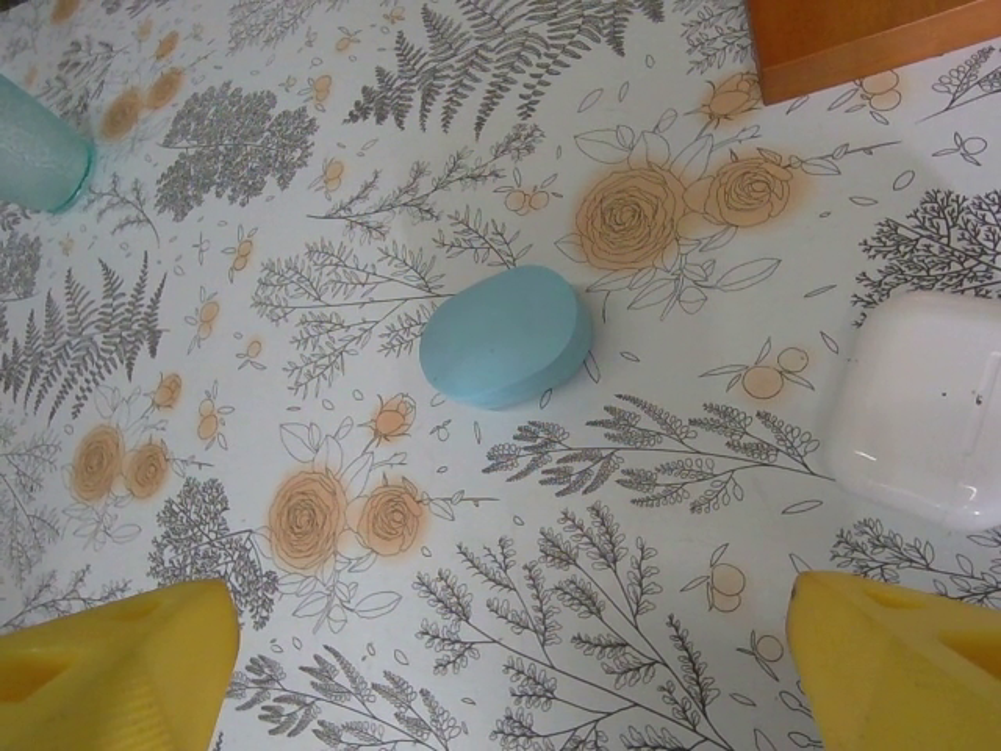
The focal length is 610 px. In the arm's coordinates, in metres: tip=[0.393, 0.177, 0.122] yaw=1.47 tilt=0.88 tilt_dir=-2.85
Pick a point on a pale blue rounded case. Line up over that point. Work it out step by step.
Pale blue rounded case: at (507, 335)
Going straight down, the gripper lands at: (659, 601)
Error right in the image: about -0.036 m
Error up in the image: about 0.083 m
Image right, in the arm's axes = (cos(yaw), sin(yaw)) = (cos(1.47), sin(1.47)) = (0.101, 0.995)
Image up, in the arm's axes = (-sin(yaw), cos(yaw)) = (-0.995, 0.101)
Move = error right * image right + error up * image up = -0.036 * (0.101, 0.995) + 0.083 * (-0.995, 0.101) = (-0.086, -0.027) m
Target = tip + move = (0.393, 0.177) + (-0.086, -0.027) = (0.307, 0.150) m
Length of the move = sqrt((-0.086)^2 + (-0.027)^2) = 0.090 m
Lined up already (within 0.02 m)? 0.090 >= 0.02, so no
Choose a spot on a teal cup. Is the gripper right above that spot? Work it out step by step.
Teal cup: at (35, 149)
Going straight down, the gripper lands at: (659, 601)
Error right in the image: about -0.334 m
Error up in the image: about 0.257 m
Image right, in the arm's axes = (cos(yaw), sin(yaw)) = (cos(1.47), sin(1.47)) = (0.101, 0.995)
Image up, in the arm's axes = (-sin(yaw), cos(yaw)) = (-0.995, 0.101)
Move = error right * image right + error up * image up = -0.334 * (0.101, 0.995) + 0.257 * (-0.995, 0.101) = (-0.289, -0.306) m
Target = tip + move = (0.393, 0.177) + (-0.289, -0.306) = (0.104, -0.129) m
Length of the move = sqrt((-0.289)^2 + (-0.306)^2) = 0.421 m
Lined up (within 0.02 m)? 0.421 >= 0.02, so no
